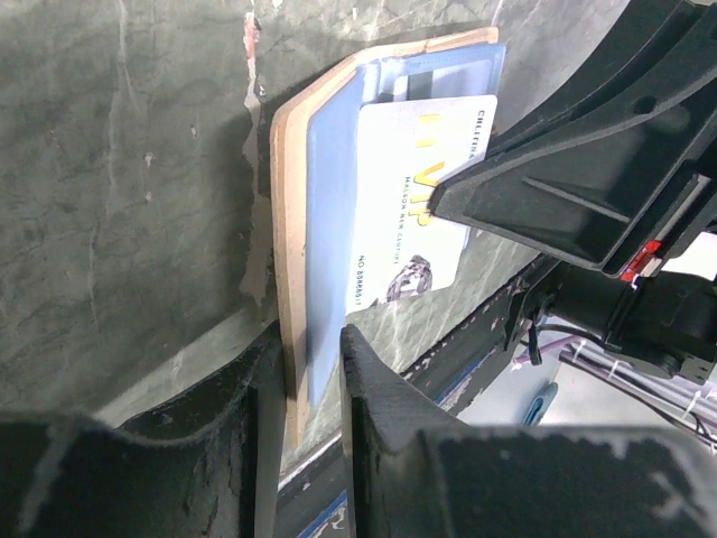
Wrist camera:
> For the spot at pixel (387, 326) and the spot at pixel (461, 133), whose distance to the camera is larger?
the spot at pixel (387, 326)
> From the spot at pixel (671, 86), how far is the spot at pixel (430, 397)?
approx. 9.7 inches
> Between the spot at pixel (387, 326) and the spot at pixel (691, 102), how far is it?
approx. 6.1 inches
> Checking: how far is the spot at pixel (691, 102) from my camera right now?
approx. 7.2 inches
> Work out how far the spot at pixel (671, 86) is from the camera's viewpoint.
approx. 6.9 inches
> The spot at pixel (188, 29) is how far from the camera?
approx. 4.2 inches
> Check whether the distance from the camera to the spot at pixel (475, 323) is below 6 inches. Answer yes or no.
no
